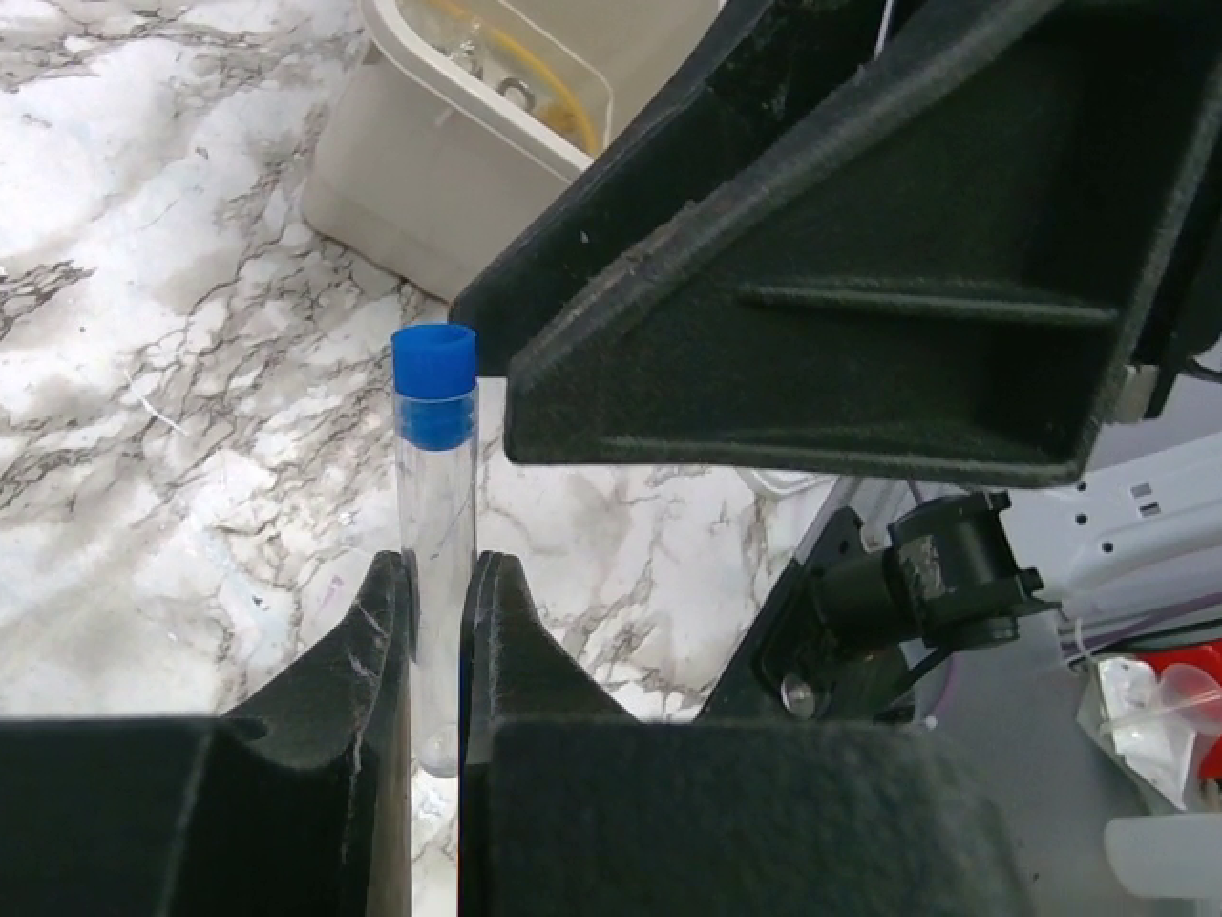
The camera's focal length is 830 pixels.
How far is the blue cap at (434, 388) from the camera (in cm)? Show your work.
True size ~ 1.8 cm
Opposite edges: (434, 325), (434, 449)
Size in the image = 449 - 325 = 124 px
Depth = focal length * true size / size in the image = 830 * 1.8 / 124 = 12.0 cm
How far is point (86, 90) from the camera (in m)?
0.412
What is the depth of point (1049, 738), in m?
0.690
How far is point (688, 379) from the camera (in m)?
0.110
